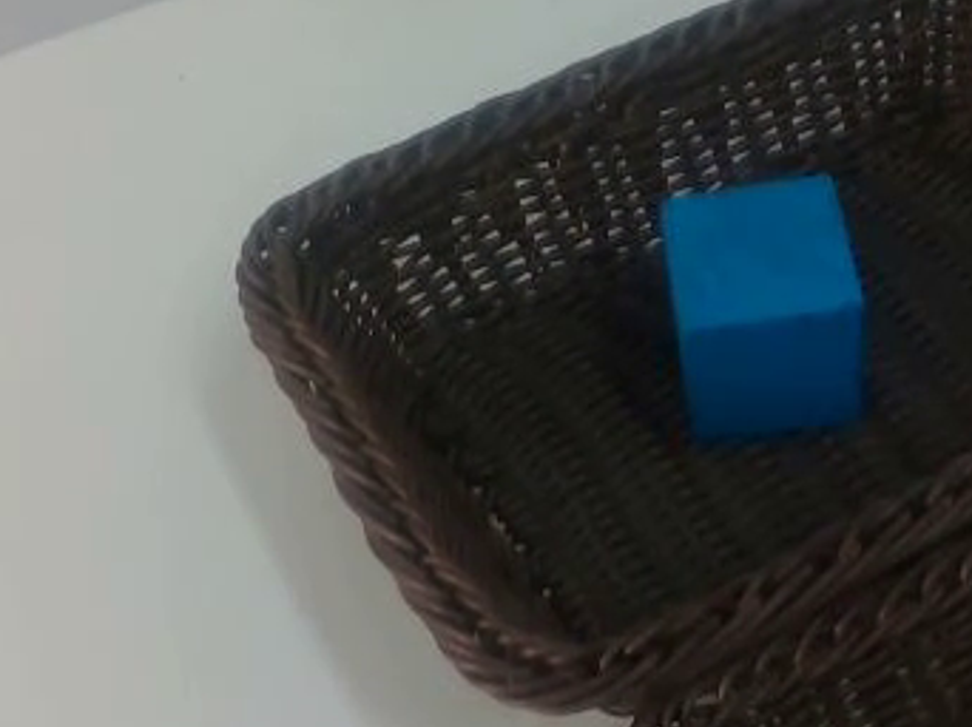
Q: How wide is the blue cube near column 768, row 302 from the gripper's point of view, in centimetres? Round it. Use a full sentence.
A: The true width of the blue cube near column 768, row 302 is 5 centimetres.
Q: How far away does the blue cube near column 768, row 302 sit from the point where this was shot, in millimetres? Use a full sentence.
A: The estimated depth of the blue cube near column 768, row 302 from the camera is 461 millimetres.
